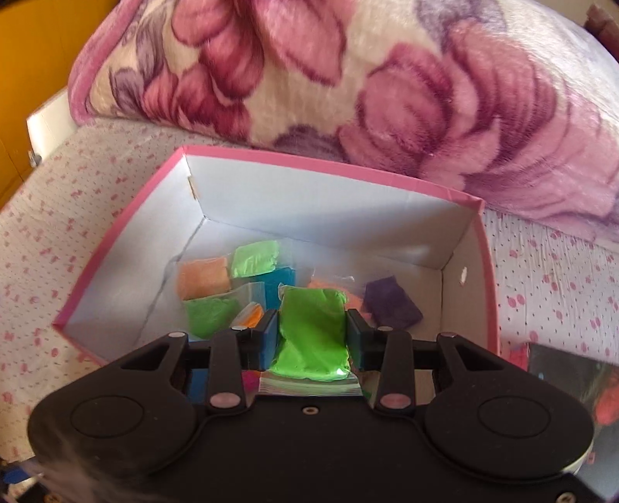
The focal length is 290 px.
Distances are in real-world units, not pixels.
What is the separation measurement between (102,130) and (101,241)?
561 mm

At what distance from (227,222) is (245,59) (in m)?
0.23

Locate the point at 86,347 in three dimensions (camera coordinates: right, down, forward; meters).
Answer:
(-0.174, 0.075, 0.163)

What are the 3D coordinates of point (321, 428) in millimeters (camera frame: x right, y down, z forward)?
(2, 36, 50)

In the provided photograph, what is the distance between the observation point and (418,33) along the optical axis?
0.23 metres

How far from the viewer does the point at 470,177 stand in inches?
12.00

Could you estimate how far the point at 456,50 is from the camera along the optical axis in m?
0.23

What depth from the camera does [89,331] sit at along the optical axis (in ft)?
0.55

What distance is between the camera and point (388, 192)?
0.745 ft

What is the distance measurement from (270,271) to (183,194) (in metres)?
0.12

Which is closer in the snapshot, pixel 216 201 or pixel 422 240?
pixel 422 240

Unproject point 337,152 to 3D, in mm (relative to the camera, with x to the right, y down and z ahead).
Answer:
(34, -128, 360)

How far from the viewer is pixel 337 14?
0.25 m

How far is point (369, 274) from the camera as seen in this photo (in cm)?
28.3

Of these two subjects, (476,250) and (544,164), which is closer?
(476,250)

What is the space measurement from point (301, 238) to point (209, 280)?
105 millimetres

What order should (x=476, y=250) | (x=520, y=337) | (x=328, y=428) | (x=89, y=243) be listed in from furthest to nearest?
(x=89, y=243) → (x=520, y=337) → (x=476, y=250) → (x=328, y=428)

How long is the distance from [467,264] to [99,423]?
9.74 inches

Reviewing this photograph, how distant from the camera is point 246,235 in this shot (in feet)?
1.03

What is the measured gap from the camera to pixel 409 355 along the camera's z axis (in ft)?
0.25

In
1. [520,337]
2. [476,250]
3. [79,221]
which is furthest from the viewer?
[79,221]

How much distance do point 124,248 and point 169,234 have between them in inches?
2.62

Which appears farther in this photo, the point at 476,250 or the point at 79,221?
the point at 79,221
